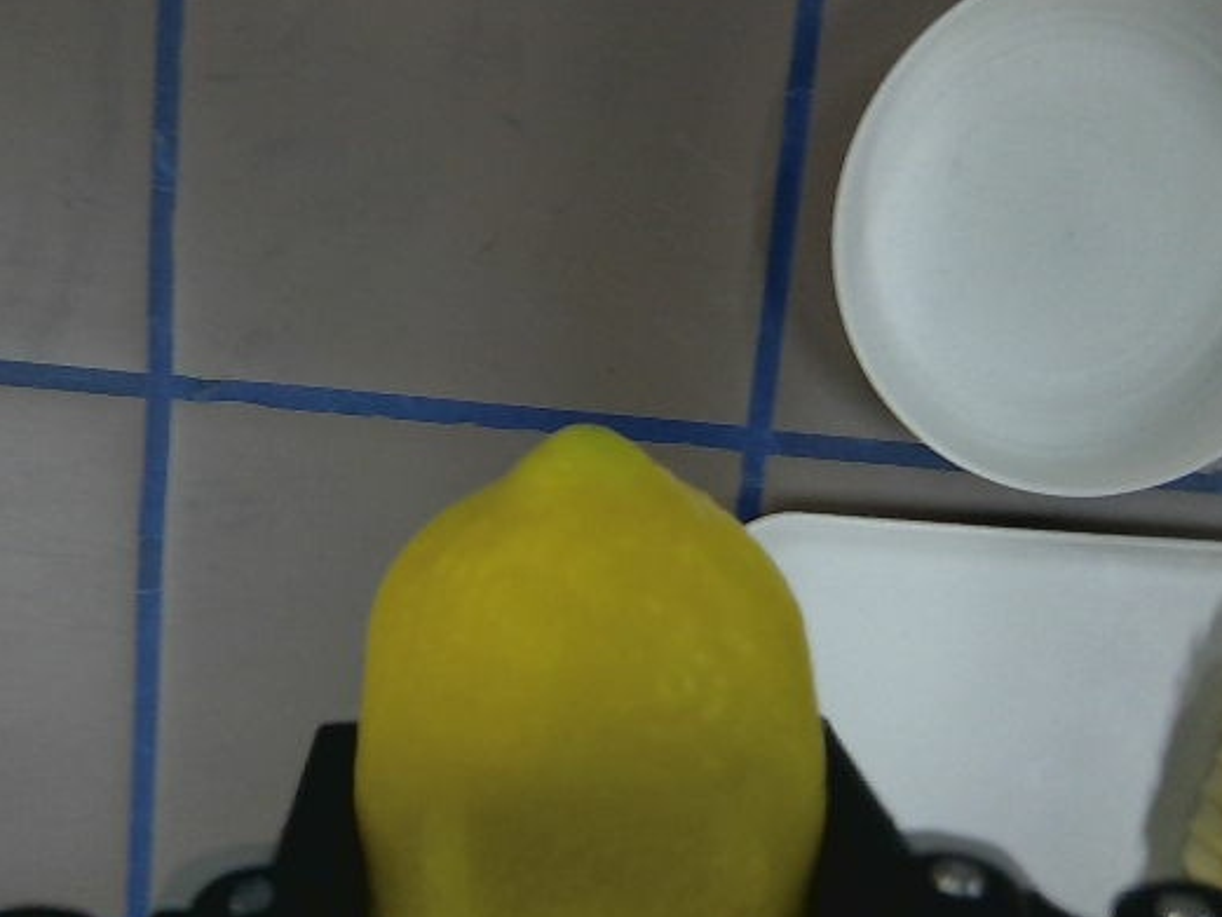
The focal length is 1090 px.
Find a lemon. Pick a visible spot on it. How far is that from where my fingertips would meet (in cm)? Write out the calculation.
Where the fingertips would meet: pixel (568, 775), depth ≈ 16.0 cm
Lemon: pixel (589, 728), depth ≈ 12.5 cm
Forward = object depth − fingertip depth = 12.5 − 16.0 = -3.5 cm
Right of the fingertips ≈ 0.0 cm
Down from the fingertips ≈ -1.8 cm
Straight-line distance = √(forward² + right² + down²) = √((-3.5)² + 0.0² + (-1.8)²) = 3.9 cm
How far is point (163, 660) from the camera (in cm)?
45.0
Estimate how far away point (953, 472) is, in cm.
44.0
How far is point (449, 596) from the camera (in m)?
0.135
